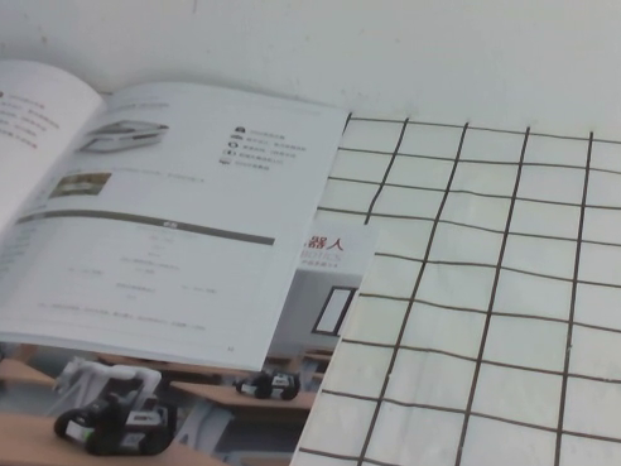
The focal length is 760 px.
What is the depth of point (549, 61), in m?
0.560
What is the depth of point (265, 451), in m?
0.385
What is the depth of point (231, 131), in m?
0.588
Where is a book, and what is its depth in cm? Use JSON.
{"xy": [164, 215], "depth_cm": 51.0}
